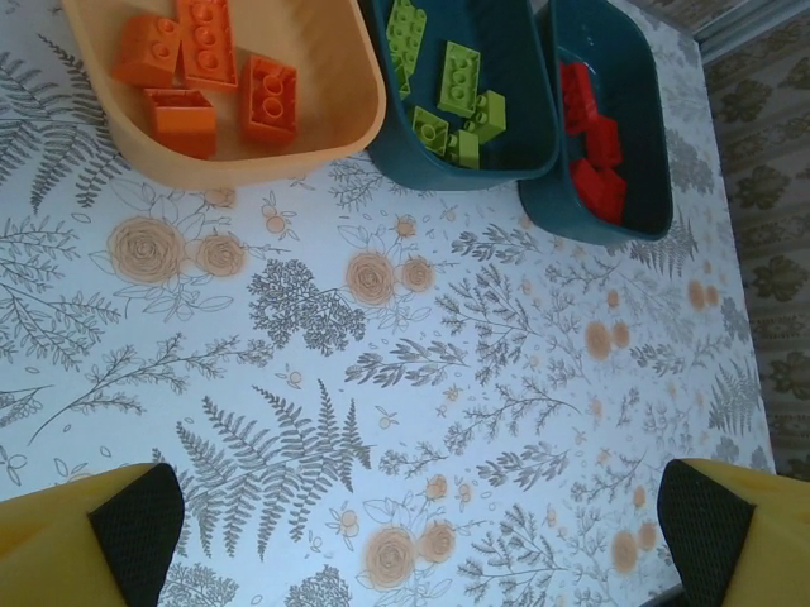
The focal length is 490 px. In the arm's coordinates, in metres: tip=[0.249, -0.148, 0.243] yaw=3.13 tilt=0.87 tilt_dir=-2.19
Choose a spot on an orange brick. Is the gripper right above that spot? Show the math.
Orange brick: at (149, 37)
Going straight down, the gripper lands at: (192, 443)
Gap right in the image ≈ -0.049 m
Gap up in the image ≈ 0.220 m
Image right, in the arm's axes = (cos(yaw), sin(yaw)) = (cos(3.13), sin(3.13)) = (-1.000, 0.012)
Image up, in the arm's axes = (-sin(yaw), cos(yaw)) = (-0.012, -1.000)
Move = gap right * image right + gap up * image up = -0.049 * (-1.000, 0.012) + 0.220 * (-0.012, -1.000) = (0.046, -0.221) m
Target = tip + move = (0.249, -0.148) + (0.046, -0.221) = (0.295, -0.369) m
Length of the move = sqrt(0.046^2 + (-0.221)^2) = 0.226 m
Lined up (within 0.02 m)? 0.226 >= 0.02, so no
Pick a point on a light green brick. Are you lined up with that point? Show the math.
Light green brick: at (487, 123)
Going straight down, the gripper lands at: (192, 443)
Gap right in the image ≈ 0.202 m
Gap up in the image ≈ 0.252 m
Image right, in the arm's axes = (cos(yaw), sin(yaw)) = (cos(3.13), sin(3.13)) = (-1.000, 0.012)
Image up, in the arm's axes = (-sin(yaw), cos(yaw)) = (-0.012, -1.000)
Move = gap right * image right + gap up * image up = 0.202 * (-1.000, 0.012) + 0.252 * (-0.012, -1.000) = (-0.205, -0.250) m
Target = tip + move = (0.249, -0.148) + (-0.205, -0.250) = (0.044, -0.398) m
Length of the move = sqrt((-0.205)^2 + (-0.250)^2) = 0.323 m
Lined up (within 0.02 m)? 0.323 >= 0.02, so no
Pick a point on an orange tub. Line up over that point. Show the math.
Orange tub: at (313, 37)
Going straight down, the gripper lands at: (192, 443)
Gap right in the image ≈ 0.050 m
Gap up in the image ≈ 0.272 m
Image right, in the arm's axes = (cos(yaw), sin(yaw)) = (cos(3.13), sin(3.13)) = (-1.000, 0.012)
Image up, in the arm's axes = (-sin(yaw), cos(yaw)) = (-0.012, -1.000)
Move = gap right * image right + gap up * image up = 0.050 * (-1.000, 0.012) + 0.272 * (-0.012, -1.000) = (-0.053, -0.271) m
Target = tip + move = (0.249, -0.148) + (-0.053, -0.271) = (0.196, -0.419) m
Length of the move = sqrt((-0.053)^2 + (-0.271)^2) = 0.276 m
Lined up to begin with (within 0.02 m)? 0.276 >= 0.02, so no
